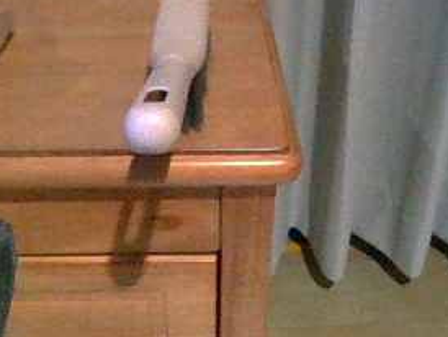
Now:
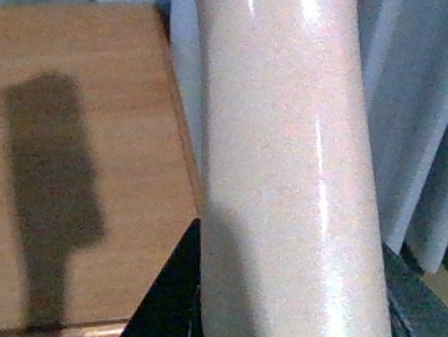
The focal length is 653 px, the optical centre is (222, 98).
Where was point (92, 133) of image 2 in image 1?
hidden
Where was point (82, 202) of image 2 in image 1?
hidden
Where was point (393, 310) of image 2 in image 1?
on the gripper
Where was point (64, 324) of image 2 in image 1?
hidden
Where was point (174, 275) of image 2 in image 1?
on the gripper
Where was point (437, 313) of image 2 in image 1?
on the gripper
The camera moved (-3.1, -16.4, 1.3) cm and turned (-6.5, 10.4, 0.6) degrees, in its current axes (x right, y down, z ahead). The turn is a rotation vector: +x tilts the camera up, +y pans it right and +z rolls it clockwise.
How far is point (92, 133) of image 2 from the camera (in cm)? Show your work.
Same point in image 1: hidden, so can't triangulate
Depth ≈ 58.9 cm
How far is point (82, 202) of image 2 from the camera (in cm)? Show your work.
Same point in image 1: hidden, so can't triangulate
Depth ≈ 52.0 cm
